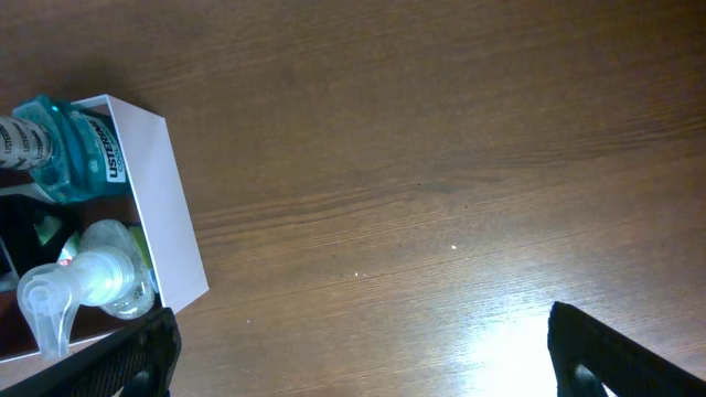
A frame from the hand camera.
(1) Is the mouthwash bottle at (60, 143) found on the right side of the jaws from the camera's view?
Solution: no
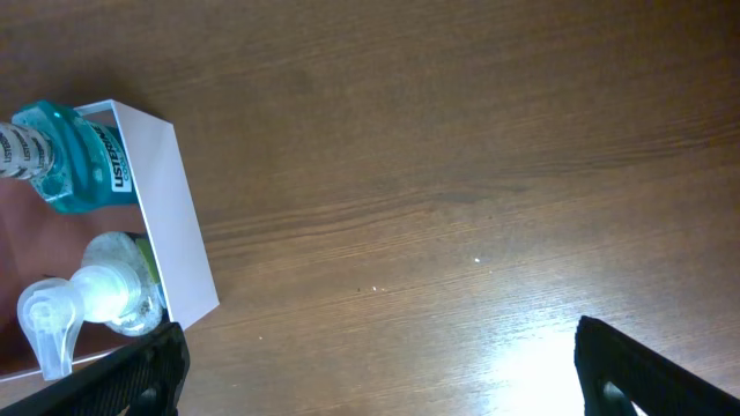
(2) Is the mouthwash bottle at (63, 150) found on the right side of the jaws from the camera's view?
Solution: no
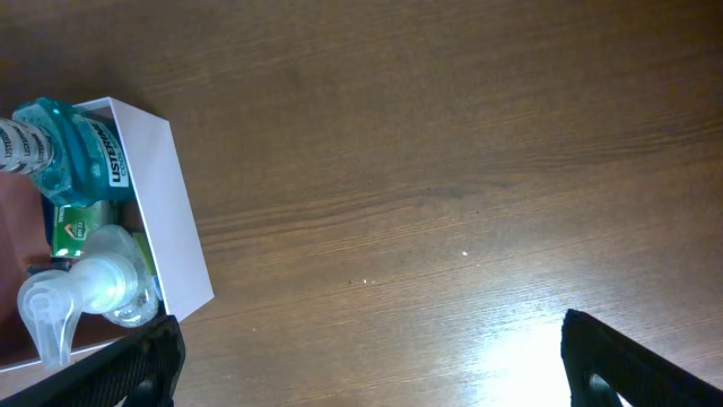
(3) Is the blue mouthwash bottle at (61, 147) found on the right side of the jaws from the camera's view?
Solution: no
